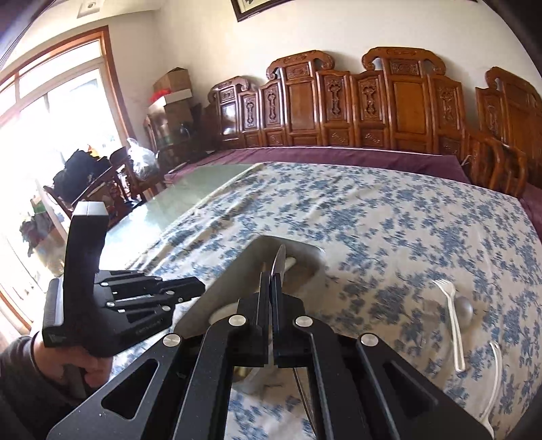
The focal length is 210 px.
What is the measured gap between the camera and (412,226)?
336 mm

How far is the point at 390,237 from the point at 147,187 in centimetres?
178.8

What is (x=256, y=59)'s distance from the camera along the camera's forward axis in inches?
48.56

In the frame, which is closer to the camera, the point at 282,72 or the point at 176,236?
the point at 176,236

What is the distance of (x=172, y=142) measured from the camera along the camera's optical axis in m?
1.698

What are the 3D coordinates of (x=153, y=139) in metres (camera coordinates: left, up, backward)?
(1.128, 0.860, -1.669)

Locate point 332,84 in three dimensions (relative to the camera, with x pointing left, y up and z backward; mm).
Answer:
(-392, 904, -1043)

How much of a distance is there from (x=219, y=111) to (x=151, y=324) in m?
1.955

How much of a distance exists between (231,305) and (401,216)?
0.363 meters

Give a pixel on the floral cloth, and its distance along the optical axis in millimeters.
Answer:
[407,237], 320 millimeters

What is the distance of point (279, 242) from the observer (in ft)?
1.054

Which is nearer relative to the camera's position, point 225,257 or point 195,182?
point 225,257

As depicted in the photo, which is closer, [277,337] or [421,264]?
[277,337]

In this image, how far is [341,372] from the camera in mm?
49

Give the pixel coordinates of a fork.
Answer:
(452, 325)

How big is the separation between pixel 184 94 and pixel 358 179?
194.0 cm

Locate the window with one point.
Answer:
(51, 142)

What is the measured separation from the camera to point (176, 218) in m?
0.587

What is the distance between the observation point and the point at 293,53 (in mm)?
1070

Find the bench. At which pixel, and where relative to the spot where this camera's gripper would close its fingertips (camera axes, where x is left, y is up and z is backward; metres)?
(302,113), offset (-0.220, 0.818, -1.121)

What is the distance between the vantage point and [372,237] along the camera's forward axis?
13.47 inches
